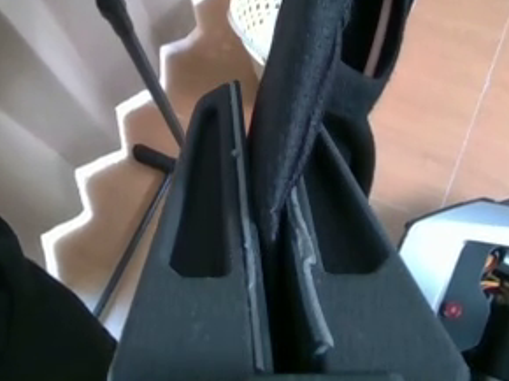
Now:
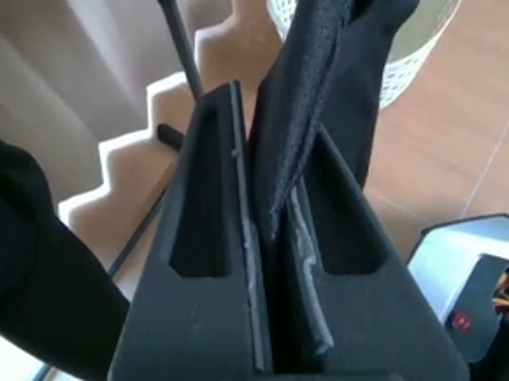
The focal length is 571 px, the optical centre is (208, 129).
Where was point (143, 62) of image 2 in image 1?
[110, 84]
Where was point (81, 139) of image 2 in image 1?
[56, 169]
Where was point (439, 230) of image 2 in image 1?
[424, 221]
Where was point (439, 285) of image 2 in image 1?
[429, 275]
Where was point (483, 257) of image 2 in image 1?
[468, 243]
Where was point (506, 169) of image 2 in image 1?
[480, 151]
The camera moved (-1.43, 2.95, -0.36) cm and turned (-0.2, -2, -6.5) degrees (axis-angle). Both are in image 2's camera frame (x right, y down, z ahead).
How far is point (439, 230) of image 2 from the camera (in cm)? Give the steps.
Match in image 1: (424, 221)
Lens distortion: small
Corrected for the turn = (424, 221) rotated by (0.2, 2, 6.5) degrees = (435, 246)
Parallax in y = 246 - 230 = 16 px
Pixels from centre = 246 - 129 = 117 px
Depth = (focal length · move down - pixels from centre · move ahead) / parallax = (571 · 2.95 - 117 · (-0.36)) / 16 = (1684.45 - (-42.12)) / 16 = 1726.57 / 16 = 107.9 cm
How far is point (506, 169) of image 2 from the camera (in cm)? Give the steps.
Match in image 1: (480, 151)
Lens distortion: small
Corrected for the turn = (480, 151) rotated by (0.2, 2, 6.5) degrees = (501, 182)
Parallax in y = 182 - 169 = 13 px
Pixels from centre = 182 - 129 = 53 px
Depth = (focal length · move down - pixels from centre · move ahead) / parallax = (571 · 2.95 - 53 · (-0.36)) / 13 = (1684.45 - (-19.08)) / 13 = 1703.53 / 13 = 131.0 cm
